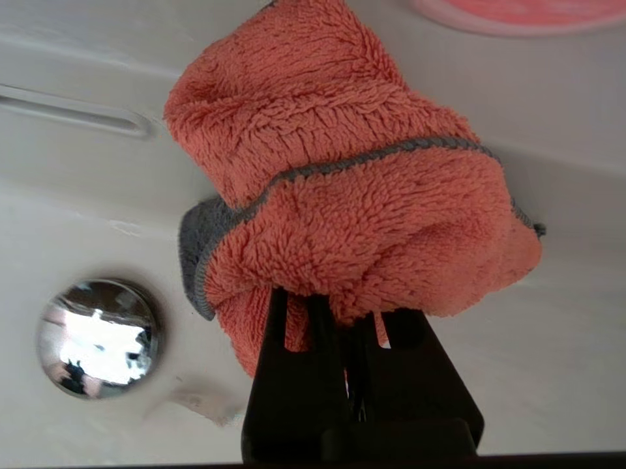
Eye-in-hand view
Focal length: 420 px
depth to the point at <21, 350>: 26.8 cm
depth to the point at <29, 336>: 26.9 cm
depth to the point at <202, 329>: 26.9 cm
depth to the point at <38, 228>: 27.4 cm
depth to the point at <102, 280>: 26.8 cm
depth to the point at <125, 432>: 26.5 cm
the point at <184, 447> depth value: 26.4 cm
